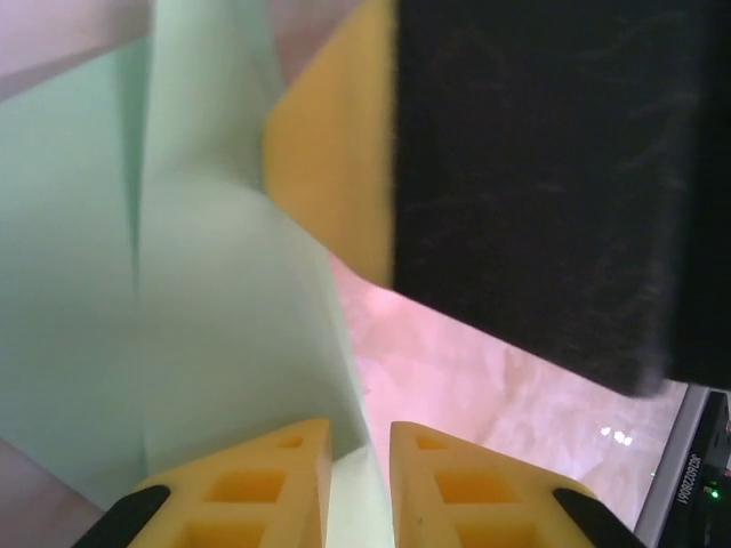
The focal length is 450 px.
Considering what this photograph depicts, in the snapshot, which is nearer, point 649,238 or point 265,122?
point 649,238

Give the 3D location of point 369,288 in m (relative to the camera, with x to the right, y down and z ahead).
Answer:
(0.003, 0.003, 0.111)

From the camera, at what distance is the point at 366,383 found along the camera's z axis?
11.1 cm

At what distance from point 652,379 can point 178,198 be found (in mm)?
74

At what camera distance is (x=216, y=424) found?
86 millimetres

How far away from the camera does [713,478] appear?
306mm

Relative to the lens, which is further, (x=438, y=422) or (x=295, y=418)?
(x=438, y=422)

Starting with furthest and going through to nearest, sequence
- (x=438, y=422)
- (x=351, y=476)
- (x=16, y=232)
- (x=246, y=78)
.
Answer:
(x=438, y=422) → (x=351, y=476) → (x=246, y=78) → (x=16, y=232)

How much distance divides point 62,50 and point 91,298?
3.8 cm

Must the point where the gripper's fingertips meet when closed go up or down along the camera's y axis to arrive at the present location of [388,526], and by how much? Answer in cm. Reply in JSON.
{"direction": "down", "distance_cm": 3.2}

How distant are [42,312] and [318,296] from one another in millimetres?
51

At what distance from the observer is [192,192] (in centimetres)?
8.1

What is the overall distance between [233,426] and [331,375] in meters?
0.025

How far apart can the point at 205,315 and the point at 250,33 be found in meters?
0.055

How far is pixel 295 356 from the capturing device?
0.097 metres

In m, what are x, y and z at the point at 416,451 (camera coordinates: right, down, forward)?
(0.010, 0.029, 0.075)

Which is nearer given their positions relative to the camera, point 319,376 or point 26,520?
point 26,520

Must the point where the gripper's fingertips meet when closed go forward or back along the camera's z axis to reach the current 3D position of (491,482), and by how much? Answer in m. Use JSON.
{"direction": "back", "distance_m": 0.024}

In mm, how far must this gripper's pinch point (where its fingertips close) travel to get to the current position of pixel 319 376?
17

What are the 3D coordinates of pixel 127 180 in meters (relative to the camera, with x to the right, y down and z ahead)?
(-0.038, -0.016, 0.074)

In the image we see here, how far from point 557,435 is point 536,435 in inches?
0.75

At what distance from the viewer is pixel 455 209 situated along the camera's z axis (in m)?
0.041

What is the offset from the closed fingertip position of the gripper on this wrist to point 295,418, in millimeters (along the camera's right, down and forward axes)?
(-15, -4, 4)

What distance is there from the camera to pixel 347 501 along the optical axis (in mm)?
109

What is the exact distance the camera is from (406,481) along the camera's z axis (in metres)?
0.068

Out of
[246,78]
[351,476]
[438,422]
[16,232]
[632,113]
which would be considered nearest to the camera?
[632,113]

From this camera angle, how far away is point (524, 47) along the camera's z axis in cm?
3.5
